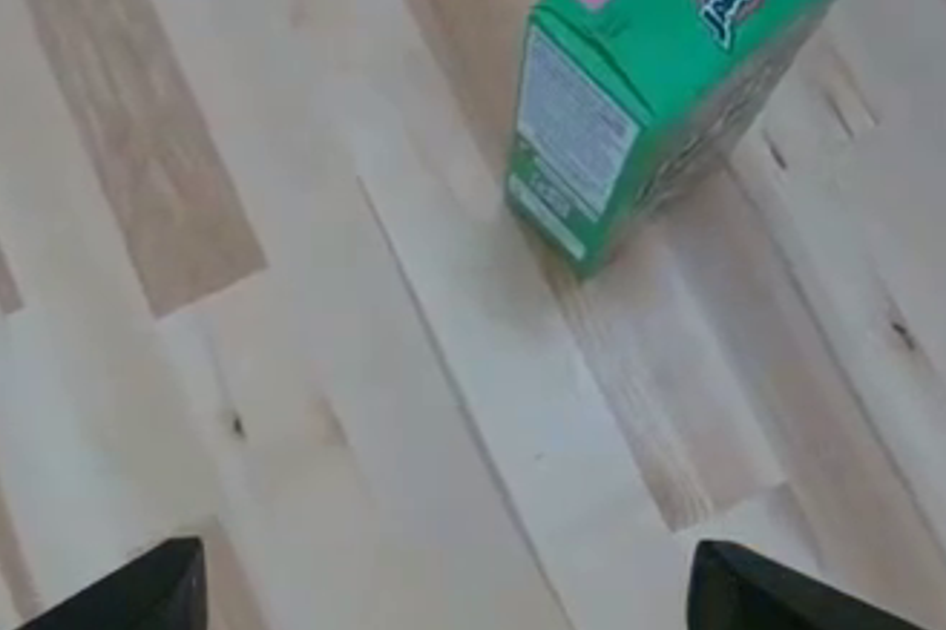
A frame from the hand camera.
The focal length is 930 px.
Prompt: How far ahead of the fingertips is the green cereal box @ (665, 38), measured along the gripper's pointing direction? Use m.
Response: ~0.13 m

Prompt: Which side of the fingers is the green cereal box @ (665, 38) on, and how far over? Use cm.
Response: 6 cm to the right

